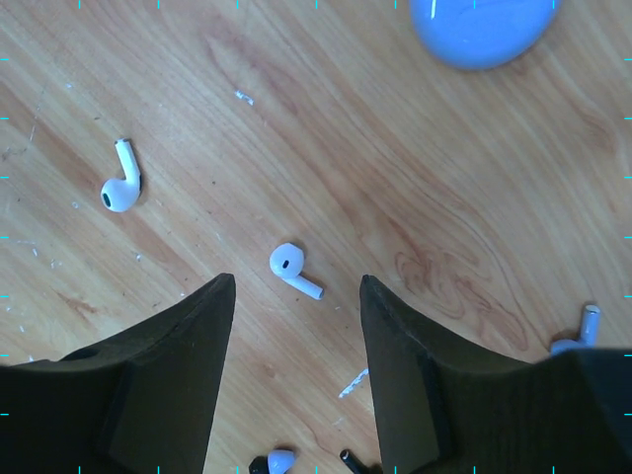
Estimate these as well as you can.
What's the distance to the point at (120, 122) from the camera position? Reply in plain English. I'd estimate 17.4 centimeters.
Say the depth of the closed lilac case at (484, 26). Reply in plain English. It's 12.8 centimeters away.
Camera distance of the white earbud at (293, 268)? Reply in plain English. That's 18.0 centimeters.
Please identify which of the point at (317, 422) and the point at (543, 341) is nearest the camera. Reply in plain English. The nearer one is the point at (543, 341).
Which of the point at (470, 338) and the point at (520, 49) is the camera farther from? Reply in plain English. I think the point at (470, 338).
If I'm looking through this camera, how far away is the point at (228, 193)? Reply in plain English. The camera is 18.0 centimeters from the point at (228, 193).
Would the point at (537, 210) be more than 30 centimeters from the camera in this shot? no
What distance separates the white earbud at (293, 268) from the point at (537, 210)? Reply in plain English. 11.1 centimeters or so.
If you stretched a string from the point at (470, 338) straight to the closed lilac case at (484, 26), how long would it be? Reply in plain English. Approximately 14.0 centimeters.
